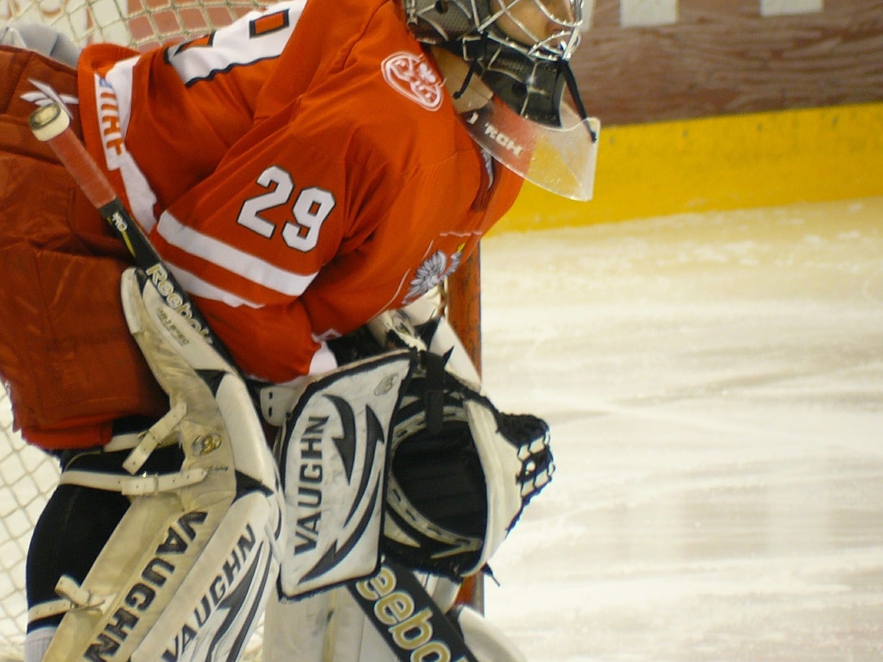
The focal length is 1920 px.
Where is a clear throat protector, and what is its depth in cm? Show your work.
Pixel: (540, 146)
Endpoints: (460, 116), (595, 169)
Apparent size = √((595 − 460)² + (169 − 116)²) = 145 px
Physical size ≈ 17.6 cm
Distance from the camera = focal length × physical size / apparent size = 1920 × 17.6 / 145 = 233.0 cm
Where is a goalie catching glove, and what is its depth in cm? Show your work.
Pixel: (454, 457)
Endpoints: (434, 320), (469, 572)
Apparent size = √((469 − 434)² + (572 − 320)²) = 254 px
Physical size ≈ 31.3 cm
Distance from the camera = focal length × physical size / apparent size = 1920 × 31.3 / 254 = 236.6 cm
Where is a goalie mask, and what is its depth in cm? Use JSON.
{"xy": [509, 16], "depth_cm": 225.2}
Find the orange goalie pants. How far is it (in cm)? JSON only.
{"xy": [35, 264], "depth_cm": 220.0}
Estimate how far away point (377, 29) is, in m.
2.233
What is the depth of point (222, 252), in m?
2.175
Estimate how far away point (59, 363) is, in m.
2.218
